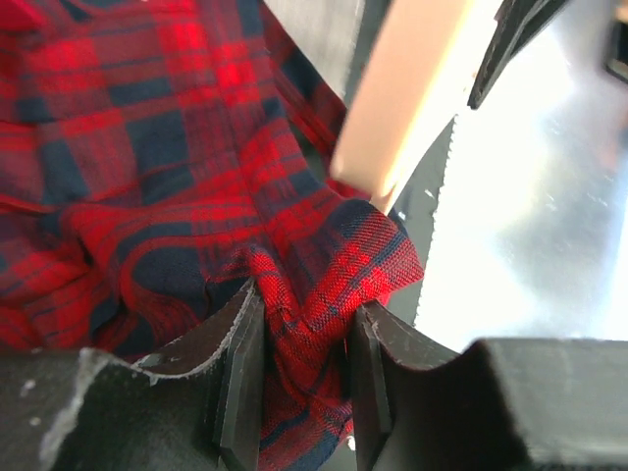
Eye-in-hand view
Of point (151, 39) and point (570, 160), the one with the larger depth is point (570, 160).
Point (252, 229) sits 20 cm from the camera.
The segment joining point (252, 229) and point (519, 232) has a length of 43 cm.
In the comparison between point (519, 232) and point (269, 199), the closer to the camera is point (269, 199).
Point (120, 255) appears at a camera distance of 21 cm.
